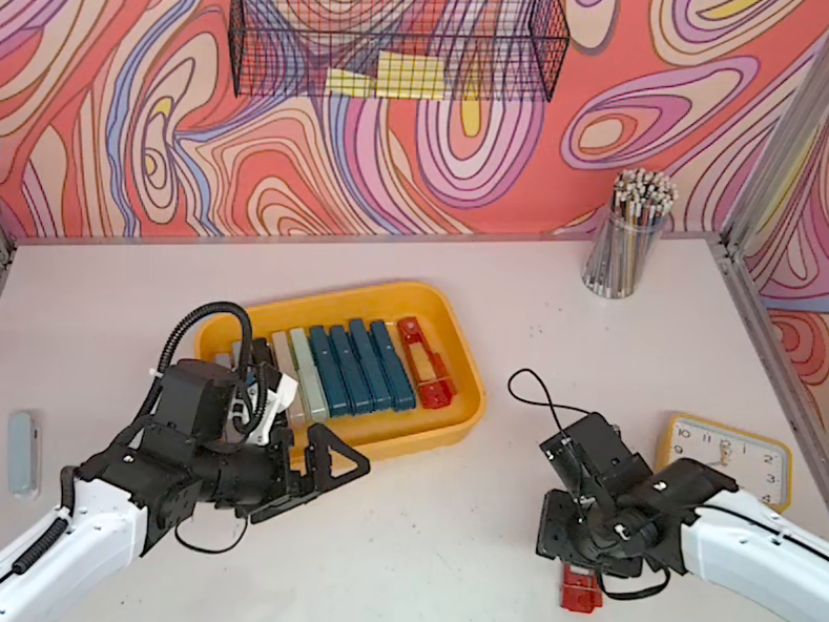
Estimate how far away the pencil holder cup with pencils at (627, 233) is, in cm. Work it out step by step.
Physical size: about 19.9 cm
Edge pixels: (603, 296), (651, 170)
Size in pixels = sqrt((651 - 603)^2 + (296 - 170)^2) = 135 px
Focal length: about 770 px
Distance = focal length * physical size / size in pixels = 770 * 19.9 / 135 = 113.5 cm
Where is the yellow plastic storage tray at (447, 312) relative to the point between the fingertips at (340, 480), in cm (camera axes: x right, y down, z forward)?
14.7, -17.5, 25.5
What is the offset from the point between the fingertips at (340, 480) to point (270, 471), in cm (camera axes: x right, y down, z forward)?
-6.7, -2.5, -7.3
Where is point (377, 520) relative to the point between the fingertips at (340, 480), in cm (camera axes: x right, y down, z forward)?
4.6, 7.7, 13.3
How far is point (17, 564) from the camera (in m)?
0.490
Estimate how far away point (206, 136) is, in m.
1.124
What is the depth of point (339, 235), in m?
1.265
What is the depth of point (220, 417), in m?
0.683
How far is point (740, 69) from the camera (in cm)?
104.9
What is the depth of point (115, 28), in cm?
100.0
